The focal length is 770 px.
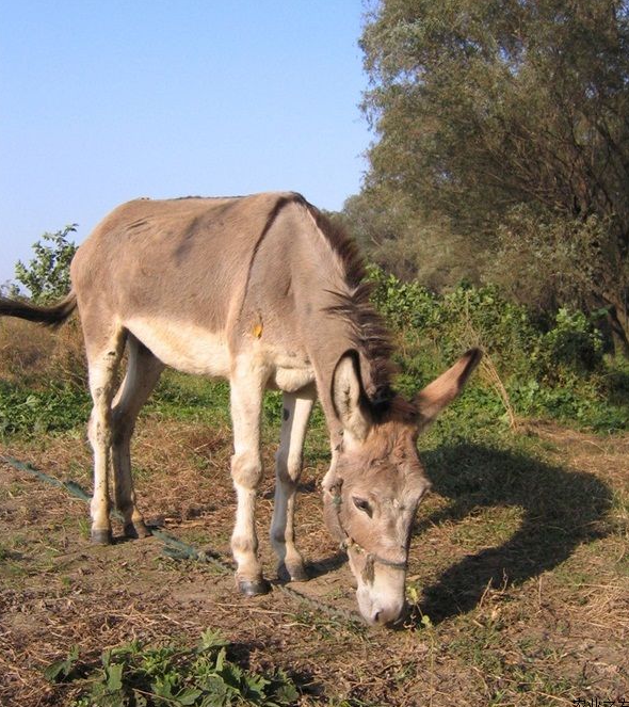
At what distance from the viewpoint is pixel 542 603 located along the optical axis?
415 centimetres

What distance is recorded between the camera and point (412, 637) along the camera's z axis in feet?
12.1

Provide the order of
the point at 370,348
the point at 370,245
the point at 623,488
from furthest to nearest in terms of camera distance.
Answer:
the point at 370,245 > the point at 623,488 > the point at 370,348

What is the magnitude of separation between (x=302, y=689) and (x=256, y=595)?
1104mm

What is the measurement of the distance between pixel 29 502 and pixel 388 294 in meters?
8.04

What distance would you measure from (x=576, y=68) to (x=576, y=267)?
349 cm

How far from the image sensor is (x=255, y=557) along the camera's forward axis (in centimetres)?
434

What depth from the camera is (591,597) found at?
13.8 ft

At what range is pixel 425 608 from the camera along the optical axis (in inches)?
160

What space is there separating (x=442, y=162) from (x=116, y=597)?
11572 millimetres

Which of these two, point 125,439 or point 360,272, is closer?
point 360,272

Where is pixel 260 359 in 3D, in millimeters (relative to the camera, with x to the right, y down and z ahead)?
(-306, 36, 4375)

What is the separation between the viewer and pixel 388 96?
1372 centimetres

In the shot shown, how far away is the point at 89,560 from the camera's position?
4.81 m

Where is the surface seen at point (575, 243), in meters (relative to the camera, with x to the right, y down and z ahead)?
(4.34, -1.83, 12.85)

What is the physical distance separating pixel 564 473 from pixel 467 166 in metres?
8.74

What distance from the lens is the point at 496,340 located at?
1055 cm

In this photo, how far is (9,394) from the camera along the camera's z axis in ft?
30.2

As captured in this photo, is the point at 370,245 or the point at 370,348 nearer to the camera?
the point at 370,348

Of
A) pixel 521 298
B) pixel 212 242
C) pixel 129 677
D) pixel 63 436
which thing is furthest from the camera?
pixel 521 298

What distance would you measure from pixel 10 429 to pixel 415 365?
5600mm

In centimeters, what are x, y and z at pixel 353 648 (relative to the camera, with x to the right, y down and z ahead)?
(18, 137, 358)

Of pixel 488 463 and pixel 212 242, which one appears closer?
pixel 212 242
